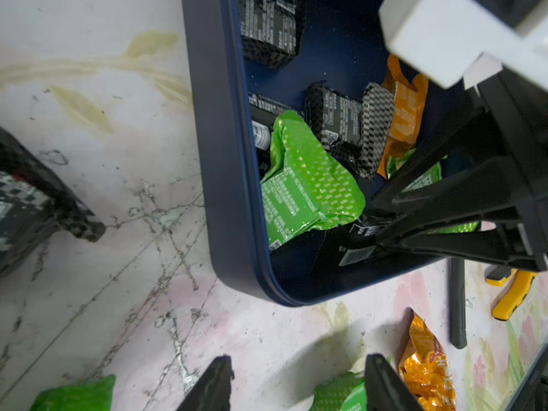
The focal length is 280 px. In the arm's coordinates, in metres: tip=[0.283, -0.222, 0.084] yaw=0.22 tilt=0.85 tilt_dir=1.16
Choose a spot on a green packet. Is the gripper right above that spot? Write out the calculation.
Green packet: pixel (314, 197)
Where the gripper would land: (228, 333)
Gap right in the image: about 0.030 m
Gap up in the image: about 0.067 m
Image right, in the arm's axes = (cos(yaw), sin(yaw)) = (cos(0.22), sin(0.22)) = (0.976, 0.218)
Image up, in the arm's axes = (-sin(yaw), cos(yaw)) = (-0.218, 0.976)
Move = gap right * image right + gap up * image up = 0.030 * (0.976, 0.218) + 0.067 * (-0.218, 0.976) = (0.015, 0.072) m
Target = tip + move = (0.283, -0.222) + (0.015, 0.072) = (0.298, -0.150) m
Length of the move = sqrt(0.015^2 + 0.072^2) = 0.074 m
Lined up (within 0.02 m)? 0.074 >= 0.02, so no
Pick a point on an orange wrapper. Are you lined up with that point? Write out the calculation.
Orange wrapper: pixel (424, 369)
Where the gripper would land: (228, 333)
Gap right in the image: about 0.155 m
Gap up in the image: about -0.041 m
Image right, in the arm's axes = (cos(yaw), sin(yaw)) = (cos(0.22), sin(0.22)) = (0.976, 0.218)
Image up, in the arm's axes = (-sin(yaw), cos(yaw)) = (-0.218, 0.976)
Move = gap right * image right + gap up * image up = 0.155 * (0.976, 0.218) + (-0.041) * (-0.218, 0.976) = (0.160, -0.006) m
Target = tip + move = (0.283, -0.222) + (0.160, -0.006) = (0.443, -0.228) m
Length of the move = sqrt(0.160^2 + (-0.006)^2) = 0.160 m
Lined up (within 0.02 m)? 0.160 >= 0.02, so no
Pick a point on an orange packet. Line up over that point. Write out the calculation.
Orange packet: pixel (410, 92)
Where the gripper would land: (228, 333)
Gap right in the image: about 0.134 m
Gap up in the image: about 0.165 m
Image right, in the arm's axes = (cos(yaw), sin(yaw)) = (cos(0.22), sin(0.22)) = (0.976, 0.218)
Image up, in the arm's axes = (-sin(yaw), cos(yaw)) = (-0.218, 0.976)
Move = gap right * image right + gap up * image up = 0.134 * (0.976, 0.218) + 0.165 * (-0.218, 0.976) = (0.095, 0.190) m
Target = tip + move = (0.283, -0.222) + (0.095, 0.190) = (0.378, -0.032) m
Length of the move = sqrt(0.095^2 + 0.190^2) = 0.212 m
Lined up to begin with (within 0.02 m)? 0.212 >= 0.02, so no
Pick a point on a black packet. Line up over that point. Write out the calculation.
Black packet: pixel (272, 18)
Where the gripper would land: (228, 333)
Gap right in the image: about 0.009 m
Gap up in the image: about 0.166 m
Image right, in the arm's axes = (cos(yaw), sin(yaw)) = (cos(0.22), sin(0.22)) = (0.976, 0.218)
Image up, in the arm's axes = (-sin(yaw), cos(yaw)) = (-0.218, 0.976)
Move = gap right * image right + gap up * image up = 0.009 * (0.976, 0.218) + 0.166 * (-0.218, 0.976) = (-0.027, 0.164) m
Target = tip + move = (0.283, -0.222) + (-0.027, 0.164) = (0.256, -0.058) m
Length of the move = sqrt((-0.027)^2 + 0.164^2) = 0.166 m
Lined up to begin with (within 0.02 m)? 0.166 >= 0.02, so no
